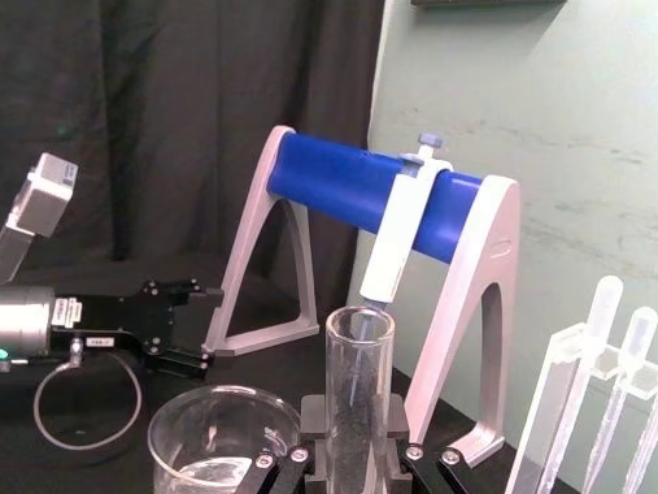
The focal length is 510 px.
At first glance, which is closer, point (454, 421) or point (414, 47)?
point (454, 421)

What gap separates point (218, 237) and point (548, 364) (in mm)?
732

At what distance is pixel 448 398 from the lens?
989 millimetres

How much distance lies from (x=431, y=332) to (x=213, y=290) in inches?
8.75

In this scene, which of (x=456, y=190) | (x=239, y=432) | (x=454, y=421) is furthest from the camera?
(x=454, y=421)

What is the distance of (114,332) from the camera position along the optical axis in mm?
417

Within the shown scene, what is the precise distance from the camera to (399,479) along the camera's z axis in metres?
0.133

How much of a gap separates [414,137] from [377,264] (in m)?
0.603

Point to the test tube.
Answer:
[354,407]

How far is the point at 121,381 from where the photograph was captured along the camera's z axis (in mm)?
540

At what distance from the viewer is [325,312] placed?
116.1cm

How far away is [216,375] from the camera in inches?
22.81

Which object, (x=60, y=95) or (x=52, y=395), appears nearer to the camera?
(x=52, y=395)

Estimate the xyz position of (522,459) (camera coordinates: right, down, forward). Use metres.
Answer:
(0.136, 0.150, 0.363)

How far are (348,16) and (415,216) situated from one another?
65.5 centimetres

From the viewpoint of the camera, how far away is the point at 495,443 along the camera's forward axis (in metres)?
0.502

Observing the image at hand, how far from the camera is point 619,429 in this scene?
0.747 meters

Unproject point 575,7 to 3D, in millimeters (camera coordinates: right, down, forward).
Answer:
(338, -329, 704)
